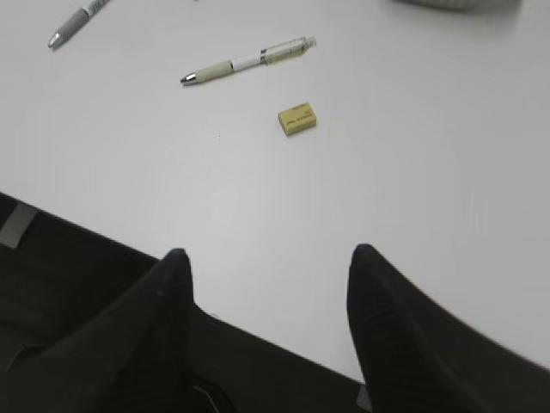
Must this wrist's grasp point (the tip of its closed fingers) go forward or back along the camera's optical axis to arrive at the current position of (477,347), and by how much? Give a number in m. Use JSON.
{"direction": "back", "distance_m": 0.049}

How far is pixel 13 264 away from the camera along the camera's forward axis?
1.066m

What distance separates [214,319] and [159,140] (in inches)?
6.78

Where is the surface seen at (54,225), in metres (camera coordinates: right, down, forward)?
(-0.575, 0.092, 1.101)

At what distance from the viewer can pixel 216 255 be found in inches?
13.84

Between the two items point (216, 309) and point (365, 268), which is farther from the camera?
point (216, 309)

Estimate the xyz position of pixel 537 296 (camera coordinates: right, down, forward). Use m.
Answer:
(0.206, 0.083, 0.335)

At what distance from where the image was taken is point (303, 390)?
0.985m

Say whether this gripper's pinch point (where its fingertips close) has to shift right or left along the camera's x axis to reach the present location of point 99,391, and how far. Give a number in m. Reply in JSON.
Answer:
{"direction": "left", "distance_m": 0.024}

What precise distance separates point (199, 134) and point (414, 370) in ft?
1.143

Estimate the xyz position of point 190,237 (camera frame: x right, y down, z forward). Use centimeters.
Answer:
(-7.3, 4.0, 35.8)

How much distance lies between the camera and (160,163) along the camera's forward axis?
386mm

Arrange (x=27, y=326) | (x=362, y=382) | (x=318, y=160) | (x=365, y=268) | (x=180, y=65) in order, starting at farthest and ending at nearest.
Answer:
1. (x=27, y=326)
2. (x=180, y=65)
3. (x=318, y=160)
4. (x=362, y=382)
5. (x=365, y=268)

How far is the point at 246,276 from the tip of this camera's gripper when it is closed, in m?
0.229

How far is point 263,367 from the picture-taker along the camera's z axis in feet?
3.295

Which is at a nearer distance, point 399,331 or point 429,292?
point 399,331

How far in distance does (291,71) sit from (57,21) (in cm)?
25.8

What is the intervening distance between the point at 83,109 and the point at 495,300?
0.401m

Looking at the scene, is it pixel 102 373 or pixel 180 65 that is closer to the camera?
pixel 102 373

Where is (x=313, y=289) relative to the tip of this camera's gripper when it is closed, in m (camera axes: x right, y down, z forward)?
(0.031, 0.054, 0.218)

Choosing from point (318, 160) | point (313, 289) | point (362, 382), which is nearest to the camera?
point (362, 382)

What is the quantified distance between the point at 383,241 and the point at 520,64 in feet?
0.787

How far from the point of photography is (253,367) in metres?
1.004

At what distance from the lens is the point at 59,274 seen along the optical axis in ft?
3.464

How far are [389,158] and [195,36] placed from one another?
238 mm

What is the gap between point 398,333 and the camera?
8.2cm

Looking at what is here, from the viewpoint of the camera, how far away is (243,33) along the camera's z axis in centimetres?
44.5
